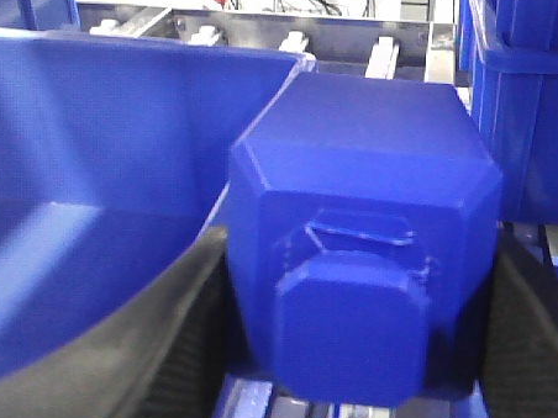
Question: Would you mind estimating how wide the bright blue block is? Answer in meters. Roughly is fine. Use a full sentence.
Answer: The real width of the bright blue block is roughly 0.04 metres.

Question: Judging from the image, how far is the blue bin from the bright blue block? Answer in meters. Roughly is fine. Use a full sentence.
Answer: Measured in 3D, the distance from the blue bin to the bright blue block is 0.50 metres.

